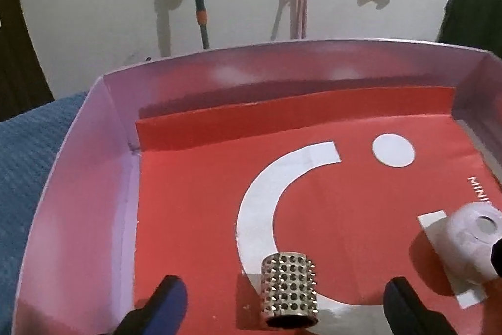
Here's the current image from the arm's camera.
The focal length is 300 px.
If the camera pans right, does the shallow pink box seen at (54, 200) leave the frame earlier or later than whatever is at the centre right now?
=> earlier
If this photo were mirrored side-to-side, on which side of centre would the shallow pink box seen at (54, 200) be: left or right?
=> right
